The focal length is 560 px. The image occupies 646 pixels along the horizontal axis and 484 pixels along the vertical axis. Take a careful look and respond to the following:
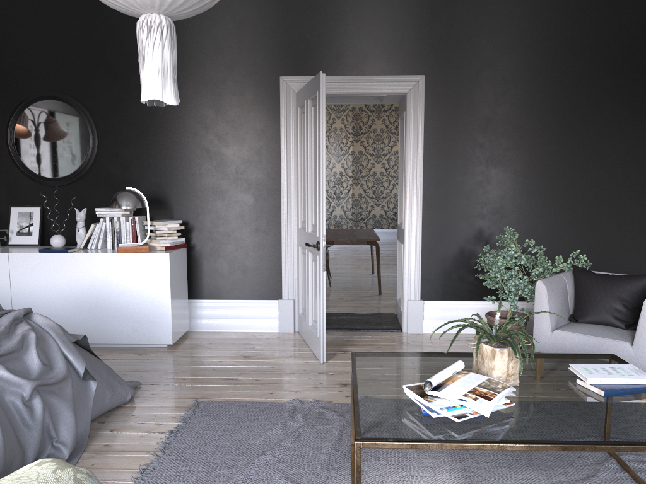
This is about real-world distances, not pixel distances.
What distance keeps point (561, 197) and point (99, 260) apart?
4407 mm

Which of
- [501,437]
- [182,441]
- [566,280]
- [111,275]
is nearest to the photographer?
[501,437]

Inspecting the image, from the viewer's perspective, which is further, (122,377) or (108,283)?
(108,283)

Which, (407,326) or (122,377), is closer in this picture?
(122,377)

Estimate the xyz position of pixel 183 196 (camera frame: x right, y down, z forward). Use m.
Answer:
(-1.39, -0.57, 5.59)

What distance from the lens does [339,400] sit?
3896mm

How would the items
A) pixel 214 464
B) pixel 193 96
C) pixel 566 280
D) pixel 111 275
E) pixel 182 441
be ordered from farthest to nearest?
pixel 193 96
pixel 111 275
pixel 566 280
pixel 182 441
pixel 214 464

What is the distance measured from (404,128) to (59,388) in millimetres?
3855

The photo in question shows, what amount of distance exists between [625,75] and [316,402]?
4246 mm

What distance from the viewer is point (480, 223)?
18.1 feet

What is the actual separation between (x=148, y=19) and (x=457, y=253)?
3.91 metres

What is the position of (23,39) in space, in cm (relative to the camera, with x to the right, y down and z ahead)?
(-293, -209, 546)

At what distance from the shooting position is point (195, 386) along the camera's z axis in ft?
13.7

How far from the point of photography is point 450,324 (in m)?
5.62

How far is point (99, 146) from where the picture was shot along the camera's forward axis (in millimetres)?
5564

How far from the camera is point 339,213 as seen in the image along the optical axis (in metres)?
14.4

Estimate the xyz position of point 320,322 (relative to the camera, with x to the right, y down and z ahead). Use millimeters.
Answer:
(-18, 575, 4641)

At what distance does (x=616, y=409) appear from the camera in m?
2.32

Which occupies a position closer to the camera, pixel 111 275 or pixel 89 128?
pixel 111 275

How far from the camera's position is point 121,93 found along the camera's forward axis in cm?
549

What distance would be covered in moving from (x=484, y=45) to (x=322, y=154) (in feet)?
6.96

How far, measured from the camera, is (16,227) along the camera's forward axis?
18.5 feet

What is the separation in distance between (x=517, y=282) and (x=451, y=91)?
200 centimetres
